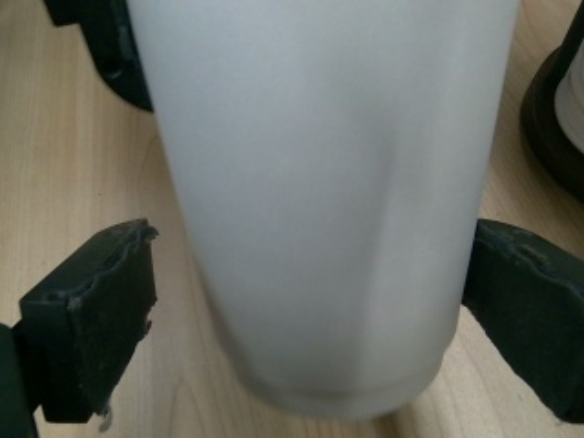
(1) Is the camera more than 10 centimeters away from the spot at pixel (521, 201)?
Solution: Yep.
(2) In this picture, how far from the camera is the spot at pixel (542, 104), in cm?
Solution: Depth: 18.0 centimeters.
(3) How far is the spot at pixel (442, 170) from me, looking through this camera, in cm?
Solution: That's 6.2 centimeters.
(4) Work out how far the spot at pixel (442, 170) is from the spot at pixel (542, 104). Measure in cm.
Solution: Estimated: 15.4 centimeters.
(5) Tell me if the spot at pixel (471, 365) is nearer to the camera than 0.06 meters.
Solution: Nope.
